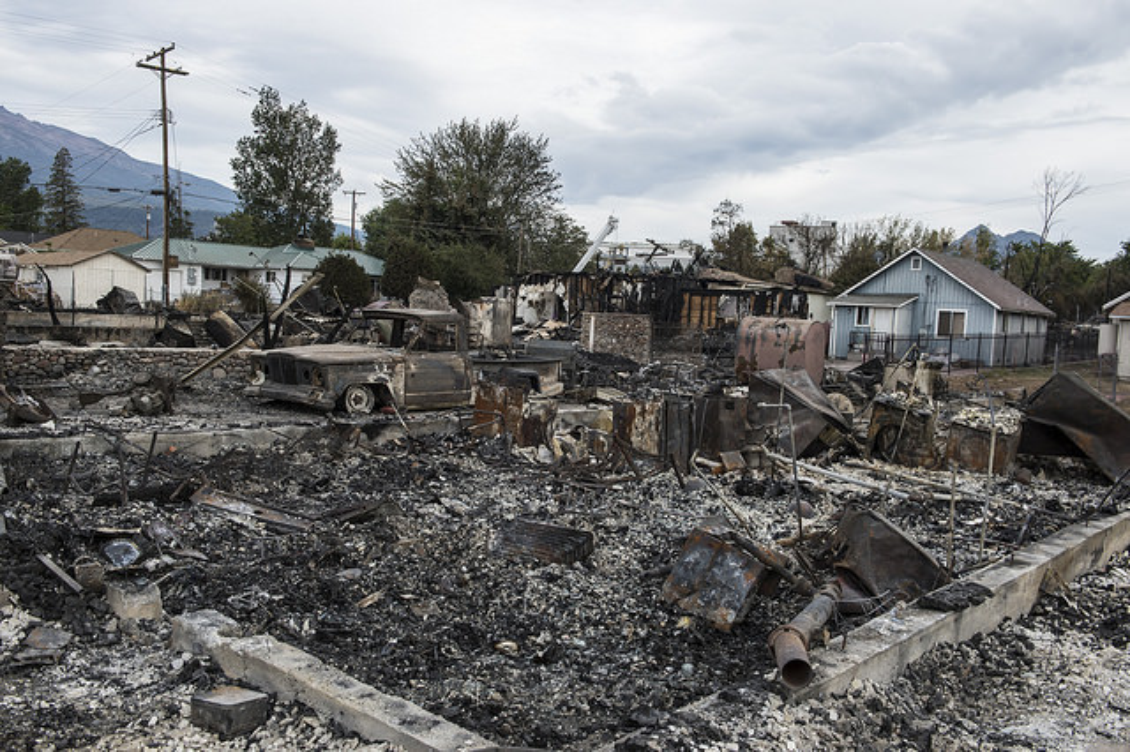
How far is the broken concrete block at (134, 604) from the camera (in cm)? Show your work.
Opposite edges: (107, 602), (162, 602)
Actual size: about 34.8 cm
Size in the image = 162 - 107 = 55 px
Focal length: about 830 px
Depth = focal length * actual size / size in the image = 830 * 34.8 / 55 = 525.2 cm
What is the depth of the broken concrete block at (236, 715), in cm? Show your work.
Opposite edges: (189, 710), (271, 710)
Actual size: about 38.3 cm
Size in the image = 271 - 189 = 82 px
Depth = focal length * actual size / size in the image = 830 * 38.3 / 82 = 387.7 cm
